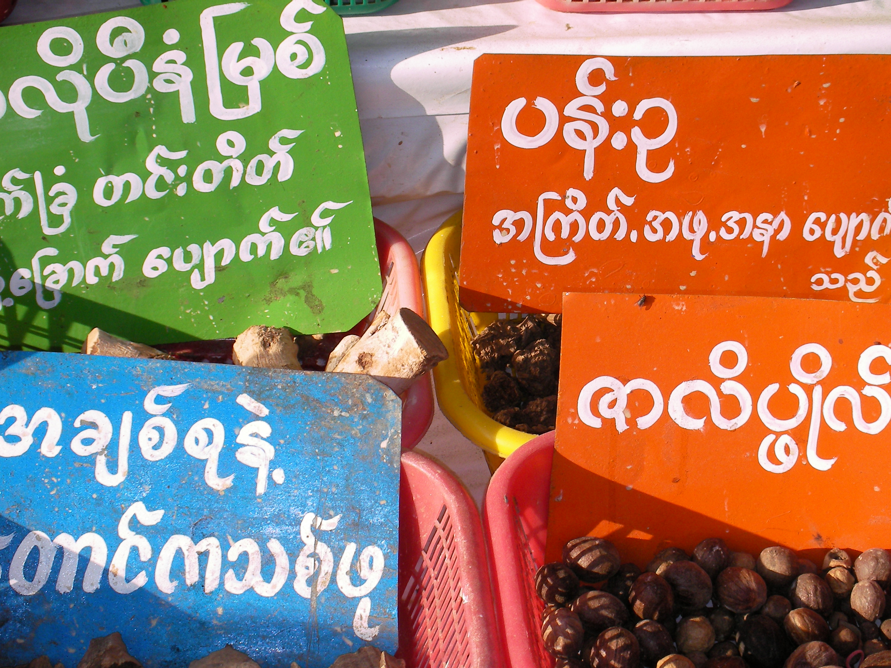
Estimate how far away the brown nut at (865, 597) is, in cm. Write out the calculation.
Opposite edges: (867, 579), (868, 620)
Actual span ≈ 2.1 cm
Span in the image = √((868 − 867)² + (620 − 579)²) = 41 px
Focal length ≈ 2420 px
Distance = focal length × actual span ÷ span in the image = 2420 × 2.1 ÷ 41 = 124.0 cm
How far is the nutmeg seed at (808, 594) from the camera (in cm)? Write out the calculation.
Opposite edges: (788, 594), (833, 594)
Actual span ≈ 2.3 cm
Span in the image = 833 − 788 = 45 px
Distance = focal length × actual span ÷ span in the image = 2420 × 2.3 ÷ 45 = 123.7 cm
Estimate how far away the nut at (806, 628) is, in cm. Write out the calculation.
Opposite edges: (783, 625), (828, 626)
Actual span ≈ 2.3 cm
Span in the image = √((828 − 783)² + (626 − 625)²) = 45 px
Distance = focal length × actual span ÷ span in the image = 2420 × 2.3 ÷ 45 = 123.7 cm
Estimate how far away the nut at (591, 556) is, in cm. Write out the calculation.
Opposite edges: (562, 559), (620, 559)
Actual span ≈ 3.0 cm
Span in the image = 620 − 562 = 58 px
Distance = focal length × actual span ÷ span in the image = 2420 × 3.0 ÷ 58 = 125.2 cm
